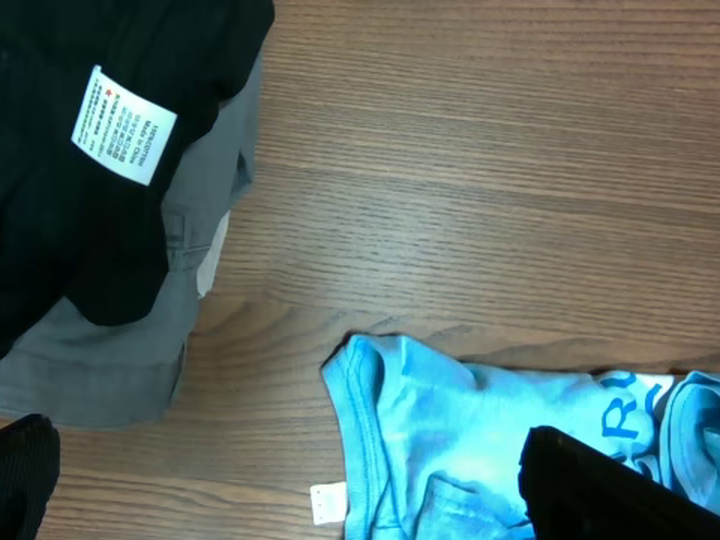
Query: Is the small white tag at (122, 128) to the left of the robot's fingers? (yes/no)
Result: Yes
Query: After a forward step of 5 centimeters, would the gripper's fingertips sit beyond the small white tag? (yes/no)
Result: No
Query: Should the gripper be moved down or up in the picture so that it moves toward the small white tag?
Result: up
